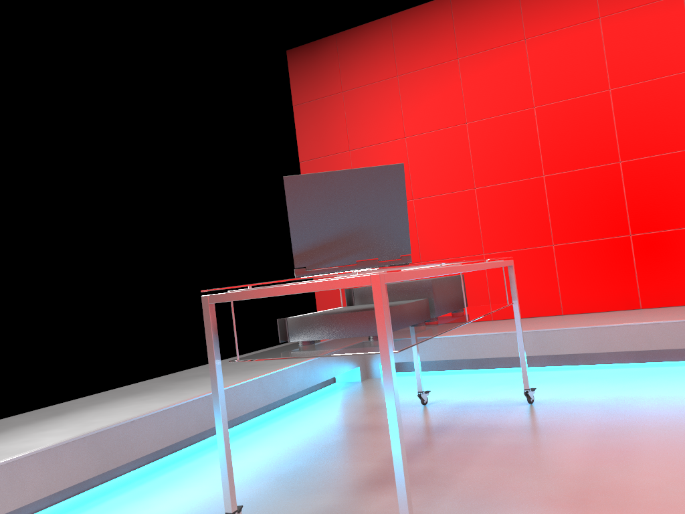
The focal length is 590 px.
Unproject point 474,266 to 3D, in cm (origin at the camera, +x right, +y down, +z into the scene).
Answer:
(48, 3, 217)

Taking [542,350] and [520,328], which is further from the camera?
[542,350]

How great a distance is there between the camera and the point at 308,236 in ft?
5.50

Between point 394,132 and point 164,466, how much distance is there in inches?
126

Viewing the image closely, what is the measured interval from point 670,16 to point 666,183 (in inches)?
42.7

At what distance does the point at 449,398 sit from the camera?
3091 mm

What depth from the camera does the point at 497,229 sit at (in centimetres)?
440

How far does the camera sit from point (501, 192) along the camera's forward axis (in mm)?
4380

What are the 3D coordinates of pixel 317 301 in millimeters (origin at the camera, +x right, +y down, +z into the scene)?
(-216, 383, 5114)

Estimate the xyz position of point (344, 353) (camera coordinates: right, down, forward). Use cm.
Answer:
(0, 25, 155)

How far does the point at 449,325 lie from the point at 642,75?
2.93 m

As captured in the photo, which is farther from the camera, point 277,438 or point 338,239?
point 277,438

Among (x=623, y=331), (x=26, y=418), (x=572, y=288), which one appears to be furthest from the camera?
(x=572, y=288)

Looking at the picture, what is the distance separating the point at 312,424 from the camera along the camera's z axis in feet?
9.44

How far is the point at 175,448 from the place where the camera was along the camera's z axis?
2.67 meters

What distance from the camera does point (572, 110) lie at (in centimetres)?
414

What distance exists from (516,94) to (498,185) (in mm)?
668

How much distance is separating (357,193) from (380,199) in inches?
2.6

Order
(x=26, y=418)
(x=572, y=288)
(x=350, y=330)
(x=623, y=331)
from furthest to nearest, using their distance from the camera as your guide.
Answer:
(x=572, y=288)
(x=623, y=331)
(x=26, y=418)
(x=350, y=330)

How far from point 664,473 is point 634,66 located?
10.2 ft

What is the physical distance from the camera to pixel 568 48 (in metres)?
4.15

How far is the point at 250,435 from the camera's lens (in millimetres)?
2811

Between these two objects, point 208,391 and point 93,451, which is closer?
point 93,451
